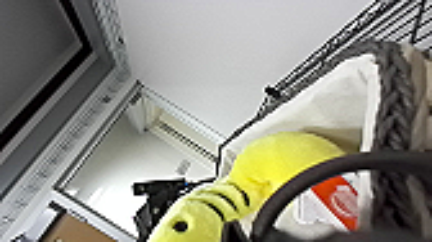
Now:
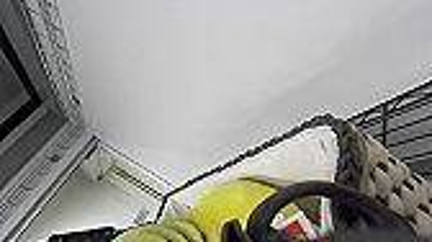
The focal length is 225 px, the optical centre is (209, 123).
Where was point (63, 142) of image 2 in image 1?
[111, 86]
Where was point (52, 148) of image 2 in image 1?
[102, 91]
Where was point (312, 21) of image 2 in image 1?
out of view
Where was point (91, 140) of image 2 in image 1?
[136, 85]
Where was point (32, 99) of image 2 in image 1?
[83, 46]
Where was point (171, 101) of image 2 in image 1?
[206, 20]
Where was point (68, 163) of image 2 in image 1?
[117, 105]
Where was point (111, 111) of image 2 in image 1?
[152, 47]
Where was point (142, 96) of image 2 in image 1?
[180, 20]
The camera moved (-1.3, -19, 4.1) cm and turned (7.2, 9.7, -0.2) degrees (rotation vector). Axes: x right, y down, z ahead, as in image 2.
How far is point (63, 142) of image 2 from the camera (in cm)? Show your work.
In image 1: (111, 86)
Lens distortion: small
With the camera's turn undone = (111, 86) rotated by (-7.2, -9.7, 0.2) degrees = (63, 112)
Shift in y = 112 - 142 = -30 px
Pixels from centre = 112 - 123 = -11 px
Depth = (focal length * move down - pixels from centre * move ahead) / shift = (225 * (-19) - (-11) * 4.1) / (-30) = (-4275 - (-45.1)) / (-30) = -4229.9 / (-30) = 141.0 cm
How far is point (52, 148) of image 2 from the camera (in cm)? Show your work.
In image 1: (102, 91)
Lens distortion: small
With the camera's turn undone = (102, 91) rotated by (-7.2, -9.7, 0.2) degrees = (52, 117)
Shift in y = 117 - 148 = -31 px
Pixels from centre = 117 - 123 = -6 px
Depth = (focal length * move down - pixels from centre * move ahead) / shift = (225 * (-19) - (-6) * 4.1) / (-31) = (-4275 - (-24.6)) / (-31) = -4250.4 / (-31) = 137.1 cm
